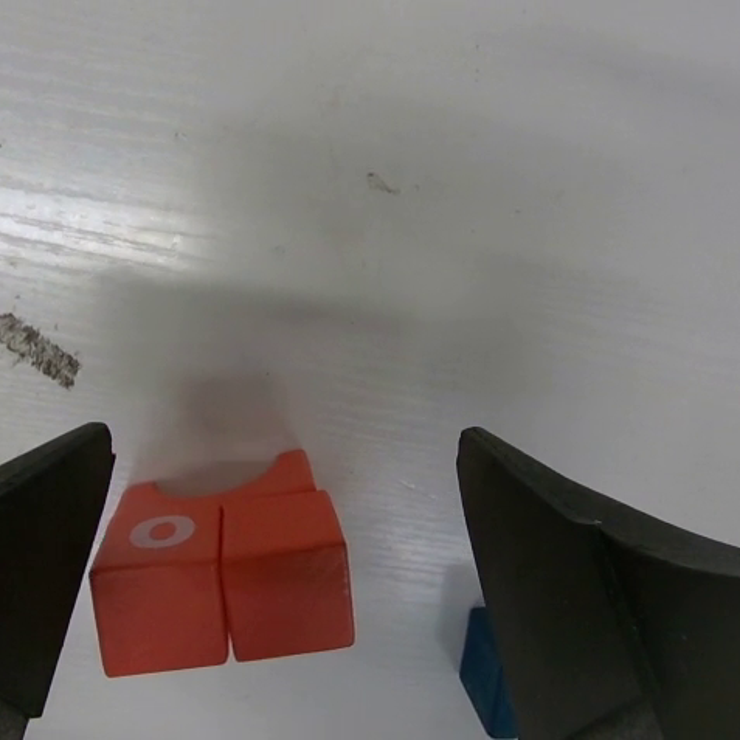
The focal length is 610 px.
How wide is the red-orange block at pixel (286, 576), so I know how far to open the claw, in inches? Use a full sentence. To grasp the red-orange block at pixel (286, 576), the gripper must open about 1.2 in.
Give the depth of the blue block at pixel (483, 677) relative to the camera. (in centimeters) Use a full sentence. From the lens, the blue block at pixel (483, 677) is about 20.6 cm away.
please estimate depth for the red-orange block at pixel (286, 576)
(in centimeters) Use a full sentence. From where the picture was taken, the red-orange block at pixel (286, 576) is about 14.2 cm away.
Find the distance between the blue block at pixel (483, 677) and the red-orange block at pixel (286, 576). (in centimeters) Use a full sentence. distance from the blue block at pixel (483, 677) to the red-orange block at pixel (286, 576) is roughly 10.7 cm
